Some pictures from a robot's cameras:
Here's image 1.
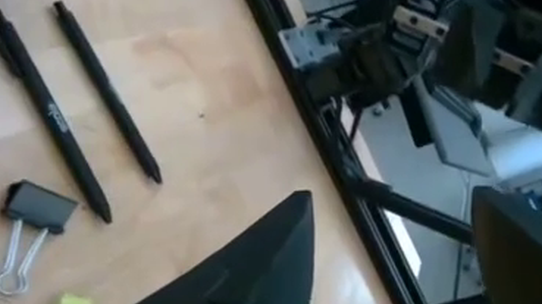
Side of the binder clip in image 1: left.
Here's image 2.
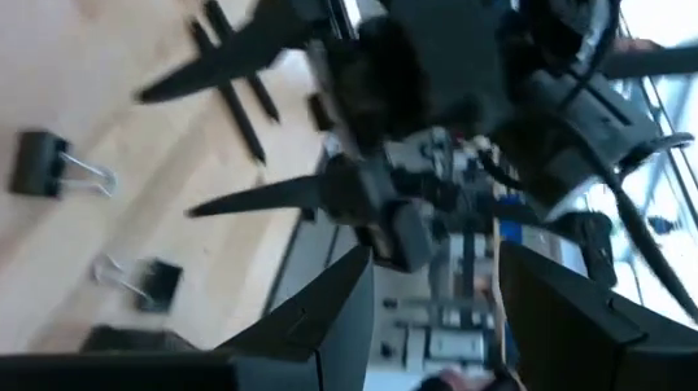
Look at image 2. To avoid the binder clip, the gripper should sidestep right.
